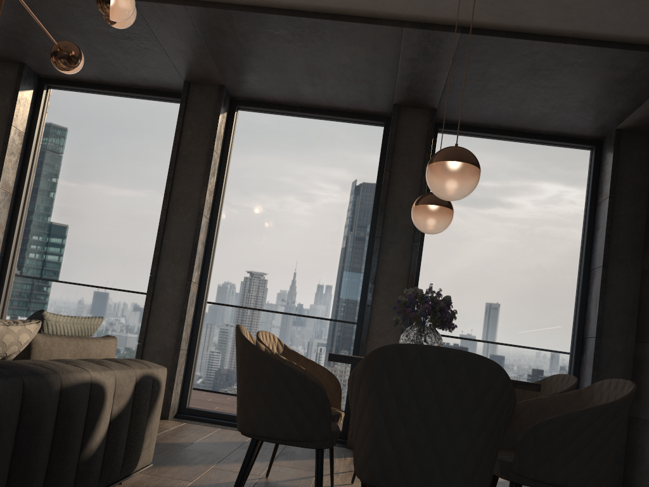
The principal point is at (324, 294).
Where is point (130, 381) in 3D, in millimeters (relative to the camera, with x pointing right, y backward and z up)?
(-836, -2416, -374)

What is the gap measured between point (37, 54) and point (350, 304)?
358cm

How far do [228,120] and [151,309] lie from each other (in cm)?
192

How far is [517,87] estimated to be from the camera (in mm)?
4356

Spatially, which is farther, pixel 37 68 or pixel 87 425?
pixel 37 68

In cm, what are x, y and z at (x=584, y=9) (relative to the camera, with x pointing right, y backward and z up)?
(159, -342, 174)

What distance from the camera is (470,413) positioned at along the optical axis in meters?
1.60

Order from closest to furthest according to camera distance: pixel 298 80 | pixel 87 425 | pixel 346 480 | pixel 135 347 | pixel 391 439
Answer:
pixel 391 439
pixel 87 425
pixel 346 480
pixel 298 80
pixel 135 347

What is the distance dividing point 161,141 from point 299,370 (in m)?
3.53

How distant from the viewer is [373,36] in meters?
3.95

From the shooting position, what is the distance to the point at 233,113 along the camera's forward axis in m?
5.30

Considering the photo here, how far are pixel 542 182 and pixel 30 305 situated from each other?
4883 mm

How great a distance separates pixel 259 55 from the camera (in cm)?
444

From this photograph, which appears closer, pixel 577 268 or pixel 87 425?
pixel 87 425

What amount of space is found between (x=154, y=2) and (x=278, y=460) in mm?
3291

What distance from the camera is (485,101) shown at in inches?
183

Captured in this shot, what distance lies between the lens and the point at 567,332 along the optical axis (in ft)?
16.2

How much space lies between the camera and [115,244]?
5.27 metres

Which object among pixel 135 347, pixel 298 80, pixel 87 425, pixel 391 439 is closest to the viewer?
pixel 391 439

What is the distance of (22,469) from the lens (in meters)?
1.67

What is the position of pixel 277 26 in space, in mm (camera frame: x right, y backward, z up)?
(-333, -4006, 1916)

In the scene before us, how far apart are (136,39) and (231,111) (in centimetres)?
108
